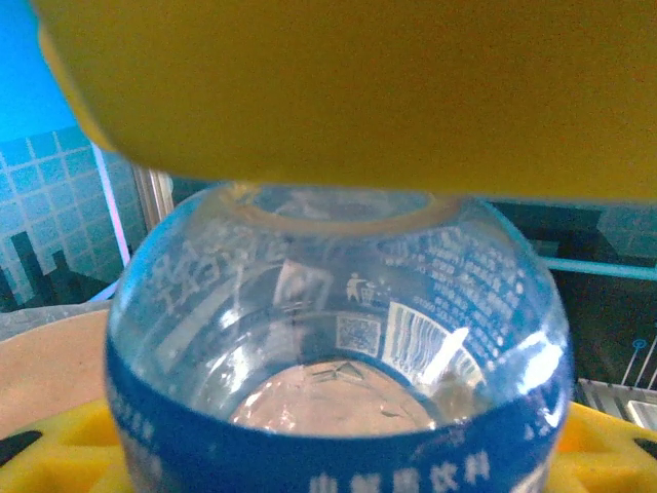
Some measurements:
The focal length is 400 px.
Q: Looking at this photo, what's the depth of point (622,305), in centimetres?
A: 58.0cm.
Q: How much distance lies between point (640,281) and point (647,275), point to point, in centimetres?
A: 2.9cm.
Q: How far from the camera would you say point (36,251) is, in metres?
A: 0.506m.
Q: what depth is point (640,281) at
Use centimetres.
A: 55.9cm.
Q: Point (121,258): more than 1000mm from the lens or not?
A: No.
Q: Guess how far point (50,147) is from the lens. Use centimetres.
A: 50.9cm.
